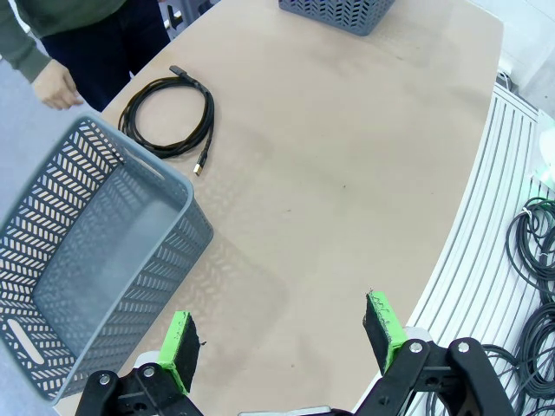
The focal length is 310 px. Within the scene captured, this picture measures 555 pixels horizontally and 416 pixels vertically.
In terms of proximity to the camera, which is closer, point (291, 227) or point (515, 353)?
point (291, 227)

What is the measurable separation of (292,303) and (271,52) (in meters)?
0.421

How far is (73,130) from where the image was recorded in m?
0.342

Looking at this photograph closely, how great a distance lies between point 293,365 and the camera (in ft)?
1.156

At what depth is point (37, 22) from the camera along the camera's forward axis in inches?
18.56

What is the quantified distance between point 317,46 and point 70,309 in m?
0.600

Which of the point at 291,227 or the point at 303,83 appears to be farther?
the point at 303,83

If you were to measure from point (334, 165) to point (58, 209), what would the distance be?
0.408 meters

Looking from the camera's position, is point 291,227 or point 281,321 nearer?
point 281,321

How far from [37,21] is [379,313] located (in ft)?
2.756

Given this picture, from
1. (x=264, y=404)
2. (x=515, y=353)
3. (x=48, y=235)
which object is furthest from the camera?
(x=515, y=353)

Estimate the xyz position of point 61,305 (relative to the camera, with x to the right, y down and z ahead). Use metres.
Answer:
(-0.328, 0.142, 0.383)

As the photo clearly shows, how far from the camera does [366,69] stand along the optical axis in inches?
19.20

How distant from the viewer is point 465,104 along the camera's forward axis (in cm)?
45.8

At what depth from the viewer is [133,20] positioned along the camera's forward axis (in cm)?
71.4

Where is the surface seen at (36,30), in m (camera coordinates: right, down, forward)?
(-0.580, -0.439, 0.498)

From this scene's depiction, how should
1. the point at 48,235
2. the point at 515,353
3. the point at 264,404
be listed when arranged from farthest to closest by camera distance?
the point at 515,353, the point at 48,235, the point at 264,404

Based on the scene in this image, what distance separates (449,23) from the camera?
0.530 metres

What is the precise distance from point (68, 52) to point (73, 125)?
49.6 cm

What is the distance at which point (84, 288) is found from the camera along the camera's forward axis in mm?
391

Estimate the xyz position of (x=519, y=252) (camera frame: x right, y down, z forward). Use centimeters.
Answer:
(50.0, 8.3, 50.5)

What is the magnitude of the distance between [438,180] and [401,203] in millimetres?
74

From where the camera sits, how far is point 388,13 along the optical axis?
1.769ft
